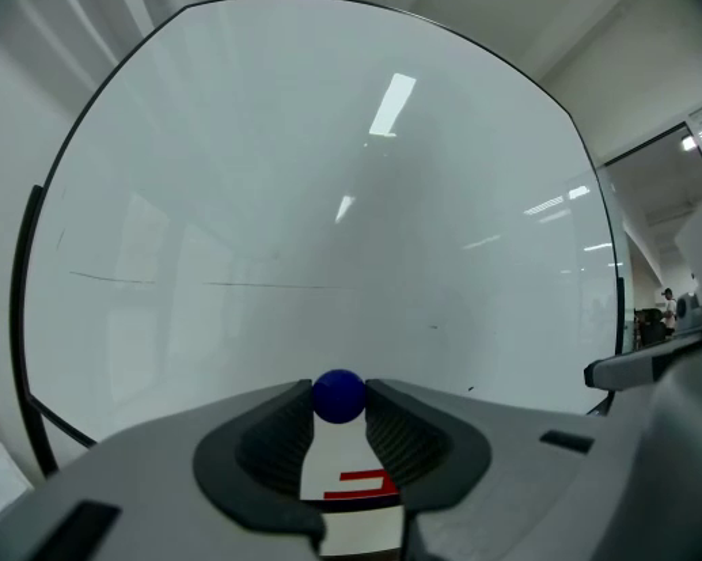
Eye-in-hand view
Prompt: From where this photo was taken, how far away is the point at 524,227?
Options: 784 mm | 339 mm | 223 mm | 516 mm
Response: 223 mm

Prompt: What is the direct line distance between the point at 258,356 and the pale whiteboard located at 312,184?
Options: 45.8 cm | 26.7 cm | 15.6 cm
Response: 15.6 cm

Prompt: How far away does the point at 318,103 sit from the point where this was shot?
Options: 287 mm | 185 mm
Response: 185 mm

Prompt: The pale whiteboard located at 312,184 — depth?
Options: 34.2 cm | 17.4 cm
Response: 17.4 cm

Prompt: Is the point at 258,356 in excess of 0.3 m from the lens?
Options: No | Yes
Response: No

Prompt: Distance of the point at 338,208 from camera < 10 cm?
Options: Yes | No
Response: No

